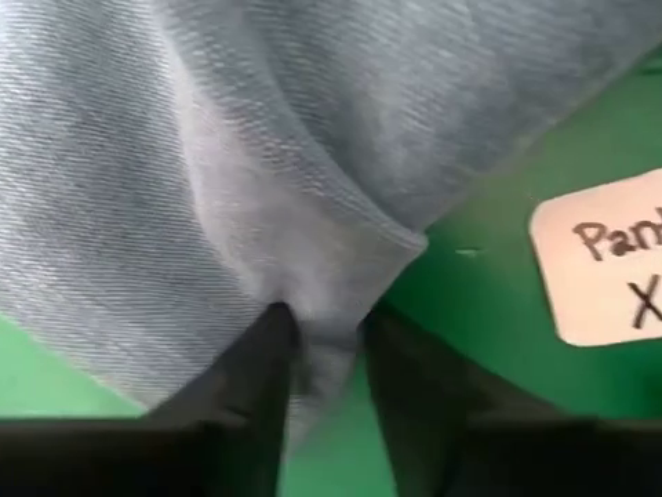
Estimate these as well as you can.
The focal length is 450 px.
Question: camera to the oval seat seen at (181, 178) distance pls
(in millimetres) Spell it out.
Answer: Oval seat not found.

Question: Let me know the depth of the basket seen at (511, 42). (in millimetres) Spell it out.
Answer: Not found.

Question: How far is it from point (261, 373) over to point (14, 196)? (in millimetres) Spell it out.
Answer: Seventy-two millimetres.

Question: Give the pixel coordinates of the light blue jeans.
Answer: (193, 164)

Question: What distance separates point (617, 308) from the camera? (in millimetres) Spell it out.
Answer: One hundred one millimetres.

